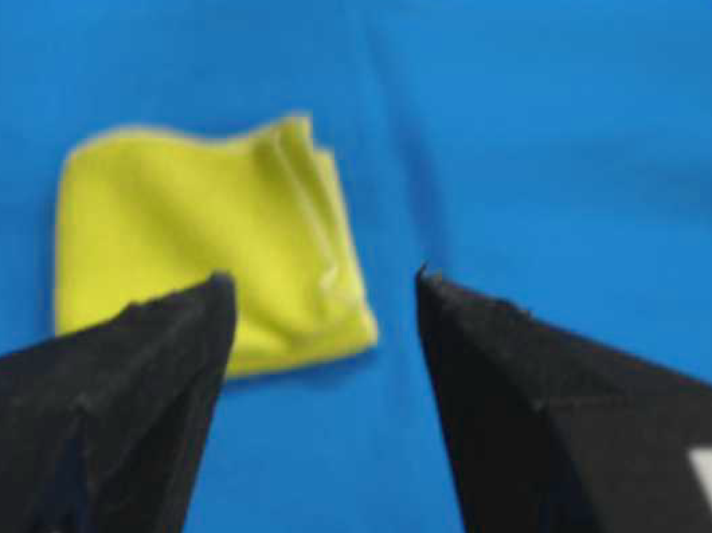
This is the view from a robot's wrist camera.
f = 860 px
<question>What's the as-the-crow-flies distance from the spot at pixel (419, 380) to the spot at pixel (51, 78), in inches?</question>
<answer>Roughly 12.0in in a straight line.</answer>
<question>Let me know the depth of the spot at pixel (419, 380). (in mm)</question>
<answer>Looks like 390mm.</answer>
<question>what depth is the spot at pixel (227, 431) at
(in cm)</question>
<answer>The spot at pixel (227, 431) sits about 37.6cm away.</answer>
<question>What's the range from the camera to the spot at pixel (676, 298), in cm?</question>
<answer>Looks like 41.6cm.</answer>
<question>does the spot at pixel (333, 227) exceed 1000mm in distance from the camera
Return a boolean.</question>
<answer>False</answer>
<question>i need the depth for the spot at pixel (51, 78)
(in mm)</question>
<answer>Approximately 520mm.</answer>
